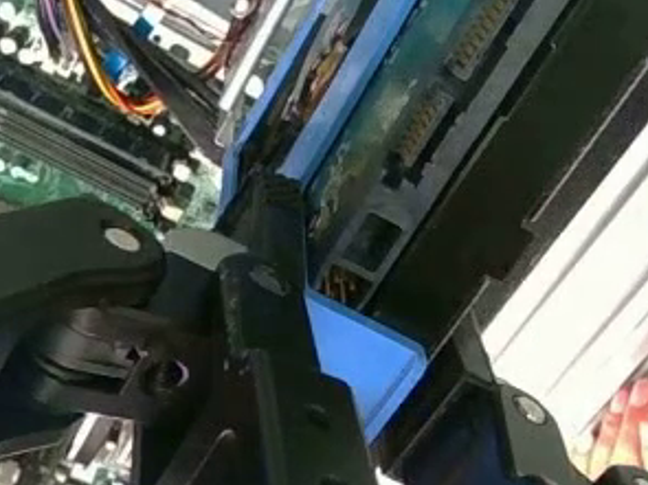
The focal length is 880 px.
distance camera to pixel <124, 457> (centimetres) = 47.2
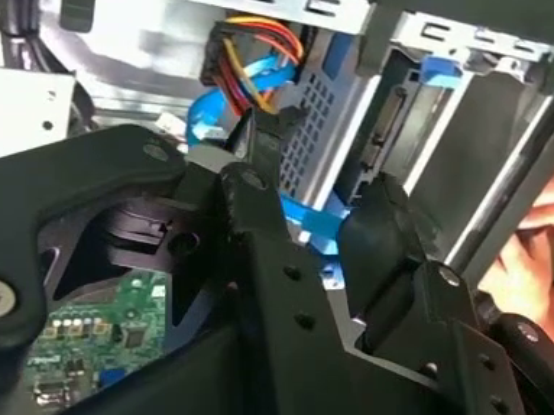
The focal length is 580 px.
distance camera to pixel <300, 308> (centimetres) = 8.3
